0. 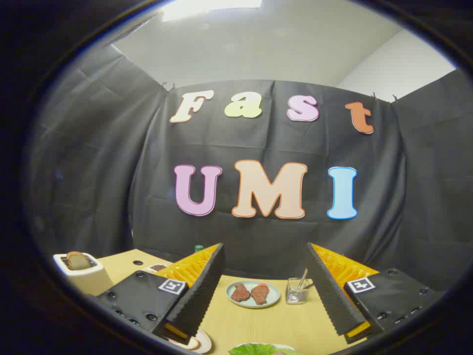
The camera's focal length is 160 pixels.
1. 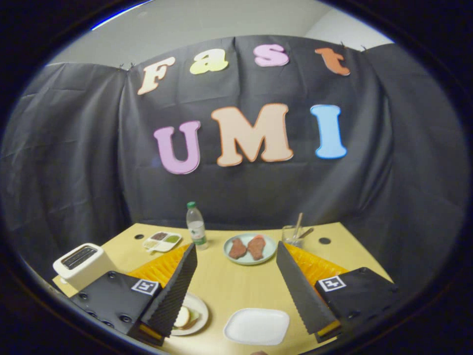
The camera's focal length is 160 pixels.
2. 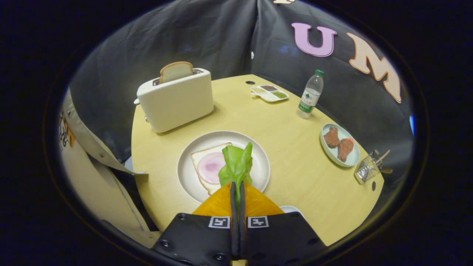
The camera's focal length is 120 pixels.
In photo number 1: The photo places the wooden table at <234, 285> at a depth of 37.2 centimeters.
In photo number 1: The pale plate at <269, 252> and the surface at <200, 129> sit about 69.9 centimeters from each other.
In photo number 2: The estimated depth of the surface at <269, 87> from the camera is 56.7 centimeters.
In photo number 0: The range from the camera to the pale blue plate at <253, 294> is 45.0 centimeters.
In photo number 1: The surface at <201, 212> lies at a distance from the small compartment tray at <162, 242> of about 30.5 centimeters.
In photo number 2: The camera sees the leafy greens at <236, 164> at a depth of 14.6 centimeters.
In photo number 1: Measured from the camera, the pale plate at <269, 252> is 53.1 centimeters away.
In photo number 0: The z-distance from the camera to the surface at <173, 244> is 79.5 centimeters.
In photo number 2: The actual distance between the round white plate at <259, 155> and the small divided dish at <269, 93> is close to 38.0 centimeters.
